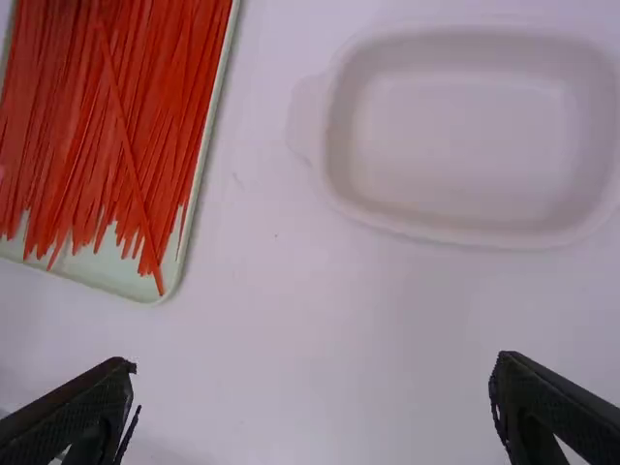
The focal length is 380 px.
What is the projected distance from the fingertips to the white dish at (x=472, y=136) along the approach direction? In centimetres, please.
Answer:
21.3
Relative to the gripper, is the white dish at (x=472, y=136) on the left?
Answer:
No.
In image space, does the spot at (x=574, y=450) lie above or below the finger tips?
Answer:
Below.
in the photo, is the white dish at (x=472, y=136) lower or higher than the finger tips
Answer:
Higher.
